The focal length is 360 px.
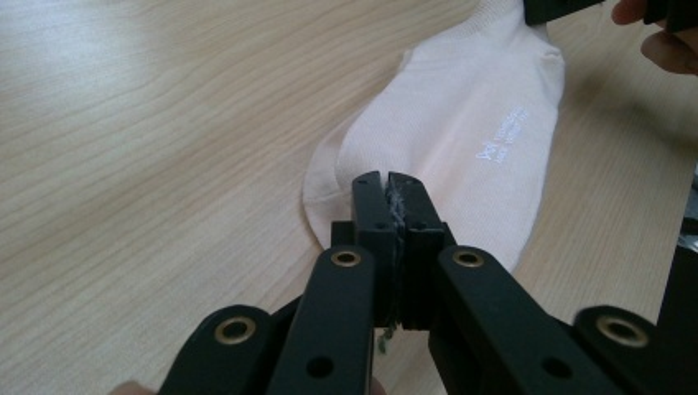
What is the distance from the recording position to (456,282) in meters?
0.067

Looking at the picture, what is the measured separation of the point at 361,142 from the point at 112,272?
10.0 centimetres

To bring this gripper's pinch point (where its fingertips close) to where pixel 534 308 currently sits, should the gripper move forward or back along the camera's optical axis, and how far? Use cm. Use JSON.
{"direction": "back", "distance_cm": 5.2}

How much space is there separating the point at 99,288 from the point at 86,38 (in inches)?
5.37

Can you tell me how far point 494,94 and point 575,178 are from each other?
8.5 cm

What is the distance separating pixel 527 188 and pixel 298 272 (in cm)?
9.3

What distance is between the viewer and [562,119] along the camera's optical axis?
0.241m

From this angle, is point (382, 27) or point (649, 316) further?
point (382, 27)

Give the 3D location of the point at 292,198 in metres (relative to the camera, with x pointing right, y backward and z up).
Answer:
(-0.025, -0.159, 0.000)

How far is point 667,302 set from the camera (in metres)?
0.179

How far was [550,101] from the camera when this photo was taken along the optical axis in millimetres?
175

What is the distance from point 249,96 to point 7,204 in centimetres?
10.8

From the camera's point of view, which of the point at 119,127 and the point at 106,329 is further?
the point at 119,127

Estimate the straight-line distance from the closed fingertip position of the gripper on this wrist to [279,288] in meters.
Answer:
0.055

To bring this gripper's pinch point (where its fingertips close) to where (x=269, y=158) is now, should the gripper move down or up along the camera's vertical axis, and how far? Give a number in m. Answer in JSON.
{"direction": "up", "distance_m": 0.020}

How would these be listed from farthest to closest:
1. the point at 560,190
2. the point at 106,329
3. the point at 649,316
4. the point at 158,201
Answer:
the point at 560,190 > the point at 649,316 > the point at 158,201 > the point at 106,329

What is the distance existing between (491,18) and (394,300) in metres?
0.178

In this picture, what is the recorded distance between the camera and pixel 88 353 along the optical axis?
0.367 ft

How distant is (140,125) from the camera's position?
0.161 metres

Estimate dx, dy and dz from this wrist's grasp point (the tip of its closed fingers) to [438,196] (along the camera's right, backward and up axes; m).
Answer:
(0.022, -0.017, 0.002)

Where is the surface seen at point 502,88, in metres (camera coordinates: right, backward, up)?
(0.075, -0.173, 0.053)

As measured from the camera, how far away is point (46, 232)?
0.128 meters

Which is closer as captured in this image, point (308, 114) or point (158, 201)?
point (158, 201)

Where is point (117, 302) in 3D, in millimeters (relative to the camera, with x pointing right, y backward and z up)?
(-79, -121, -36)

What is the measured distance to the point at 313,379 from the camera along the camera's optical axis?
0.047 m

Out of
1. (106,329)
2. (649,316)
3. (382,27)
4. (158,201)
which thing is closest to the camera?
(106,329)

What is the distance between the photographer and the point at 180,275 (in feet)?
0.429
